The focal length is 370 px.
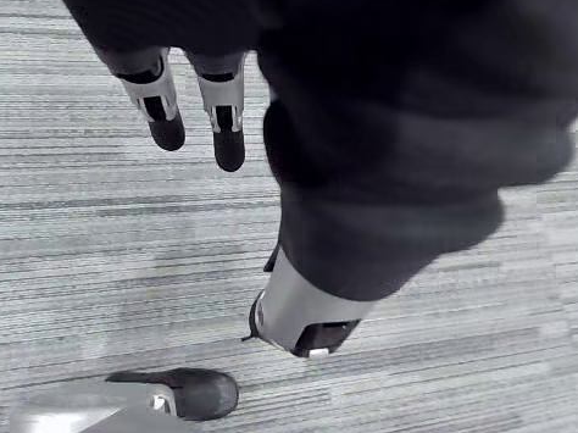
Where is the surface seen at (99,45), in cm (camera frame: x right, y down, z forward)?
(-5.4, -4.8, 10.2)

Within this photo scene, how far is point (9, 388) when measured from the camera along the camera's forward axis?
445mm

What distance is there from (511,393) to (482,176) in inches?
27.50

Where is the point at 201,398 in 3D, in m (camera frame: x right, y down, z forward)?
(-0.115, 0.241, 0.482)

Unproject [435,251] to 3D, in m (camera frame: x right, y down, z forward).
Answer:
(0.037, 0.009, 0.095)

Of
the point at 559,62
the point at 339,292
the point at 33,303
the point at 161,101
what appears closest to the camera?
the point at 559,62

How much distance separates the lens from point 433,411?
1.896ft

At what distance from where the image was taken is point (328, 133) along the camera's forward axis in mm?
66

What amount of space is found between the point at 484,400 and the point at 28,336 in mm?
678

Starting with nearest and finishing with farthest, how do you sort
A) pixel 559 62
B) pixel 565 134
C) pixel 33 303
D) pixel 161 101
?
pixel 559 62
pixel 565 134
pixel 161 101
pixel 33 303

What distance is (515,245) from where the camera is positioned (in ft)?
2.204

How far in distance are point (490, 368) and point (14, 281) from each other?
0.724 m

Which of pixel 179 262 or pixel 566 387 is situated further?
pixel 566 387

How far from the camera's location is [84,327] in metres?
0.479

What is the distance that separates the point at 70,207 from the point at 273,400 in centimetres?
39.5

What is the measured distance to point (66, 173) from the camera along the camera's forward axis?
50.7 cm

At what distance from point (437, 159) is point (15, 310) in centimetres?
56.4

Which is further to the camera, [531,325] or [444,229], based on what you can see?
[531,325]

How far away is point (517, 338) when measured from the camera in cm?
63.7

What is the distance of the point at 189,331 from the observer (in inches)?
20.13

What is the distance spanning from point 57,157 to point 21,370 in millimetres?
283

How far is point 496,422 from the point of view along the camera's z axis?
60.0 cm
